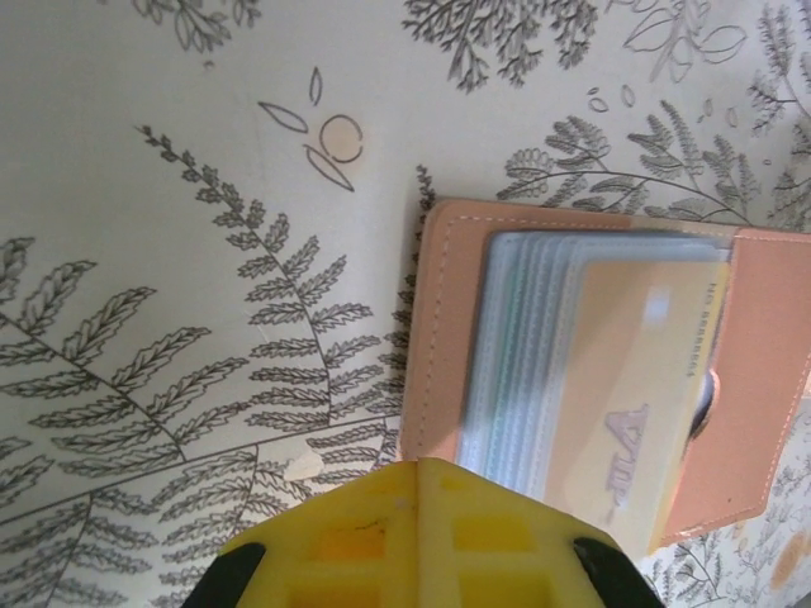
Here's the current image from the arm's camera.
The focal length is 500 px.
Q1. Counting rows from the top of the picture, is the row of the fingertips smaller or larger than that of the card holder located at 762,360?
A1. larger

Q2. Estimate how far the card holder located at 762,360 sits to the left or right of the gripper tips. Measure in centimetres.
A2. right by 12.1 cm

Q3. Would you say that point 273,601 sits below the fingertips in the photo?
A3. yes

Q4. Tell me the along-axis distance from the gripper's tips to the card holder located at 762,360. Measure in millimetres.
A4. 76 mm

